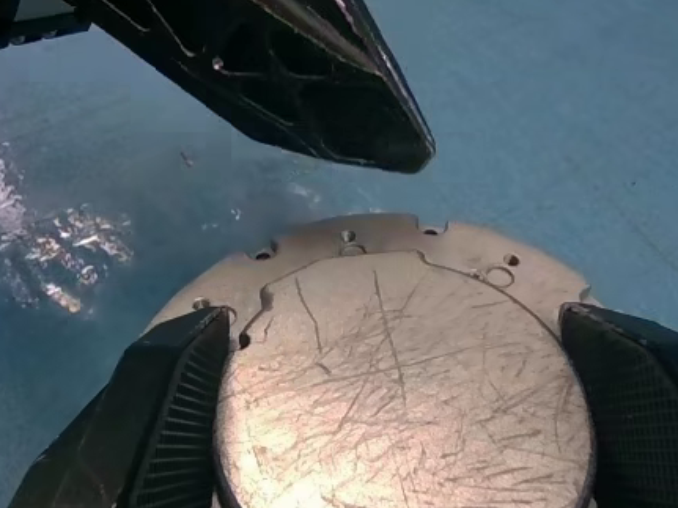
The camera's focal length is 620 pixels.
whats closer to the camera the lid at x=395, y=430 or the point at x=549, y=118

lid at x=395, y=430

I need to know: is the point at x=463, y=349 over 0.04 m from the camera?

Yes.

Is the point at x=30, y=392 nearer to the camera than the point at x=639, y=438, or the other way round?

point at x=639, y=438

Please tell me the depth of the point at x=291, y=7 as seen from the camera. Give it in m. Digits only.

0.095

Checking: how far is the point at x=243, y=269 from my camera right now? Give it in m. Digits only.

0.114

Checking: how far is the point at x=255, y=175 from my camera right now? Give it in m. Digits only.

0.185

